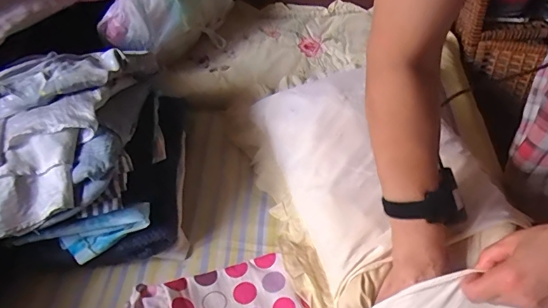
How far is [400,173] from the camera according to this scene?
17.72 inches

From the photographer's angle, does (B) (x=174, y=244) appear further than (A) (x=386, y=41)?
Yes

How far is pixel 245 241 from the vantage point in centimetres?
67.8

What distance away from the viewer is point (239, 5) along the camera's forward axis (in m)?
1.012

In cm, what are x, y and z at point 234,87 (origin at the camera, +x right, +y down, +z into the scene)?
(-8.4, -14.1, 90.5)

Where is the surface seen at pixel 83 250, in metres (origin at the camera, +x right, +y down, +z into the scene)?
(-0.271, 0.138, 0.614)

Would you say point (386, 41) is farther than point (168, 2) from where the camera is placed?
No

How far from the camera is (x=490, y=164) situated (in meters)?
0.739

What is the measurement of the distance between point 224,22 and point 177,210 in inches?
19.40

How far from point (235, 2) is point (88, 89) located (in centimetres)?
48.0

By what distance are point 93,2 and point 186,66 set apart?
0.254m

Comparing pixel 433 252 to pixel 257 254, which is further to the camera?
pixel 257 254

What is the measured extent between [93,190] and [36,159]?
88 mm

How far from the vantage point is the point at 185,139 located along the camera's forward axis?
80.1 centimetres

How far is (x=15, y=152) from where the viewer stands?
0.566m

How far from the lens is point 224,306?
0.585m

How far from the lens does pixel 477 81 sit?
1014mm

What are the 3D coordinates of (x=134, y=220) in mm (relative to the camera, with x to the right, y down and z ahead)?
(-196, 93, 607)

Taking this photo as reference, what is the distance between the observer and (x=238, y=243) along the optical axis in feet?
2.217

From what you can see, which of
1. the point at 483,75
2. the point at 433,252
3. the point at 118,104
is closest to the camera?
the point at 433,252

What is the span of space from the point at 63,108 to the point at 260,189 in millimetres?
324

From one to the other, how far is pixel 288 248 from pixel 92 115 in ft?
1.070

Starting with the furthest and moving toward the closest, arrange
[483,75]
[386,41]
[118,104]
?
[483,75] > [118,104] > [386,41]
